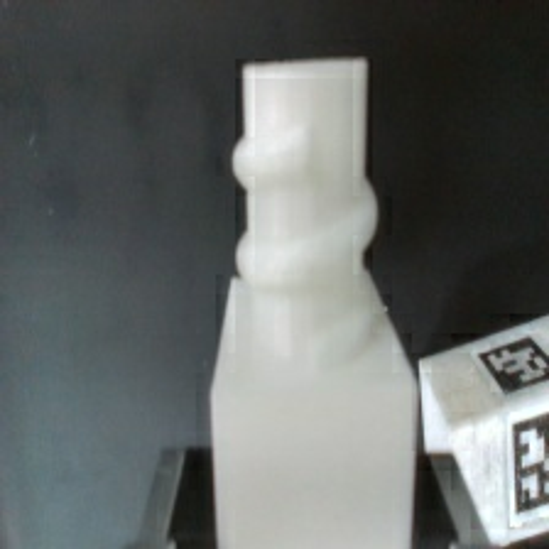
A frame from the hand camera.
I'd like the distance from the camera to the spot at pixel (425, 197). In cm, please. 14.7 centimetres
So how far away from us is the spot at pixel (87, 212) in this picture, in cm? 14.9 centimetres
Out of the spot at pixel (317, 33) and the spot at pixel (131, 425), which is closer in? the spot at pixel (317, 33)
If I'm looking through this camera, how far away is the spot at pixel (118, 476), in cm? 16.6 centimetres
